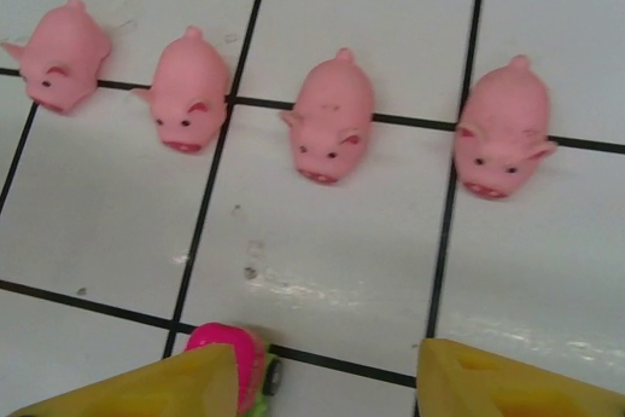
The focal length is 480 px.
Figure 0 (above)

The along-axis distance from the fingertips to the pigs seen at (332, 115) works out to 10.4 cm.
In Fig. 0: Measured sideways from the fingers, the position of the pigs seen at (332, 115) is 0.4 cm to the right.
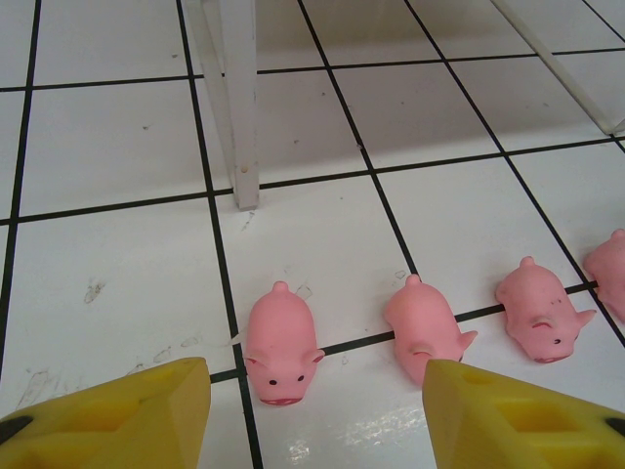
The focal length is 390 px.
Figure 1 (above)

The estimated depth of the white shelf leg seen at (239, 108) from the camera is 15.5 cm.
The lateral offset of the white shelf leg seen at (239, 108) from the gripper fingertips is 3.0 cm to the left.
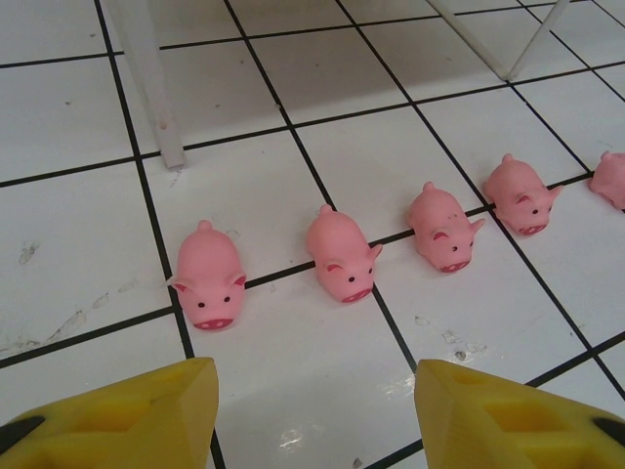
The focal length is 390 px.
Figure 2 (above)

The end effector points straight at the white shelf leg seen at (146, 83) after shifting 7.8 cm to the left and 5.7 cm up.
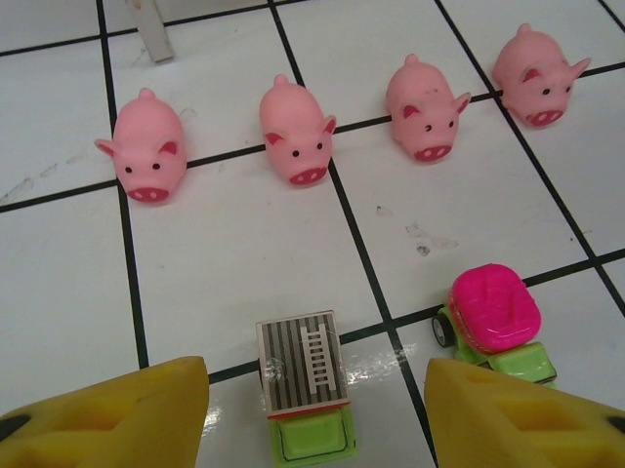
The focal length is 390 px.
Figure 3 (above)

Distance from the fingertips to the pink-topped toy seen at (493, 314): 7.0 cm.
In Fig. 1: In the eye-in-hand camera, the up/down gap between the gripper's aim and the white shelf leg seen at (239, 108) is 5.0 cm up.
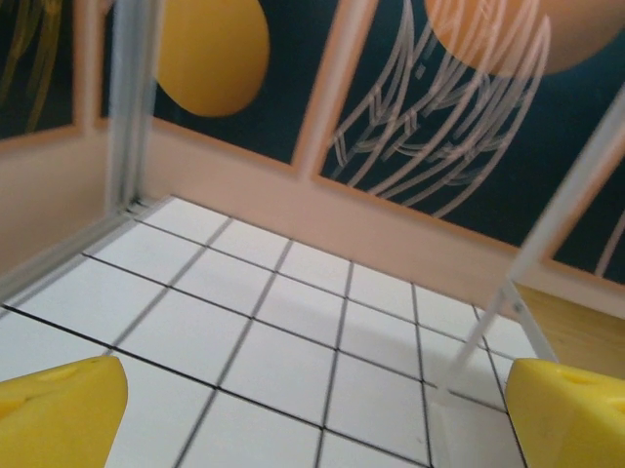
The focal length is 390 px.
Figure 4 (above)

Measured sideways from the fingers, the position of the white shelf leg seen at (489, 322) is 15.7 cm to the right.
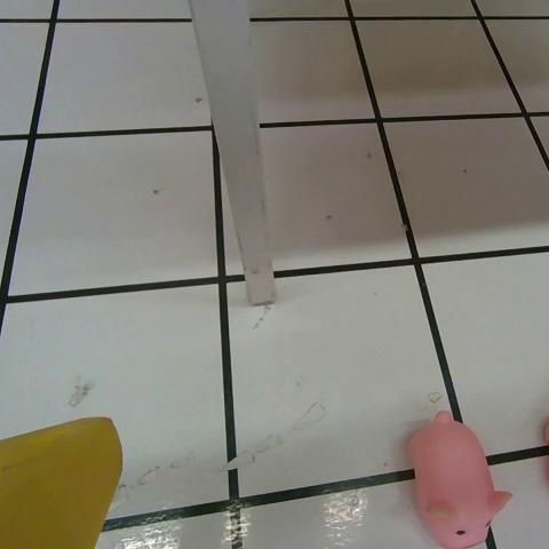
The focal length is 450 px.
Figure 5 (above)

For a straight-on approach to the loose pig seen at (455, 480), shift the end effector 4.3 cm to the right and 7.0 cm down.
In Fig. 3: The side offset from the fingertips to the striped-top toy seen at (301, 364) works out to 0.4 cm to the left.
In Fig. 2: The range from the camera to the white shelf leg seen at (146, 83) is 17.7 cm.
